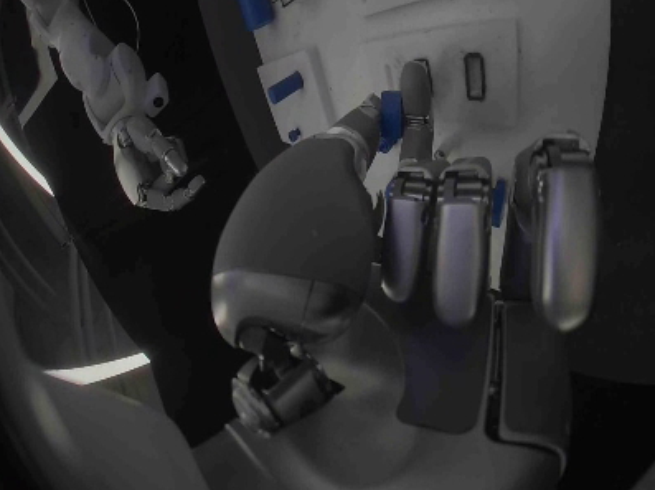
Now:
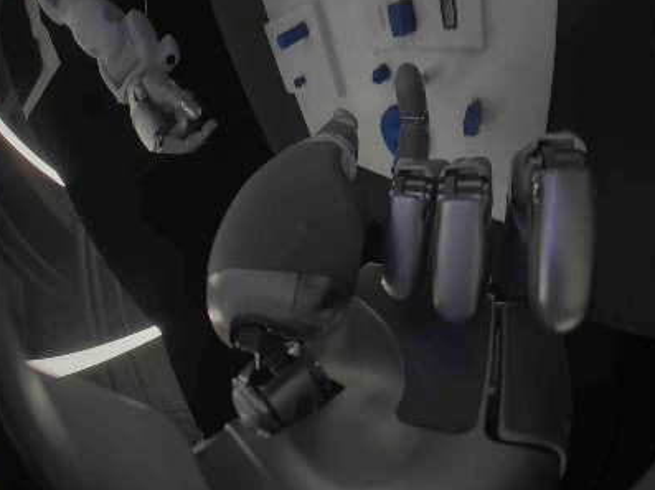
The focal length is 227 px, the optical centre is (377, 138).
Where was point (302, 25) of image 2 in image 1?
[297, 75]
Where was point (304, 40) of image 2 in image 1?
[299, 92]
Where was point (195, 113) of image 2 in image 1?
[180, 170]
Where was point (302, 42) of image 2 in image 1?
[297, 94]
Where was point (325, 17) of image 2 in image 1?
[323, 68]
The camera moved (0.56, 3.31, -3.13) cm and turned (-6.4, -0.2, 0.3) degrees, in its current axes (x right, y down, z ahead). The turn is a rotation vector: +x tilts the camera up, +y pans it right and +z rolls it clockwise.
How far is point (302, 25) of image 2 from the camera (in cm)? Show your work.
Same point in image 1: (297, 75)
Lens distortion: too large to triangulate
Depth by eye ≈ 25.9 cm
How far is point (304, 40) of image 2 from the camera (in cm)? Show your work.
Same point in image 1: (299, 92)
Lens distortion: too large to triangulate
Depth by eye ≈ 27.9 cm
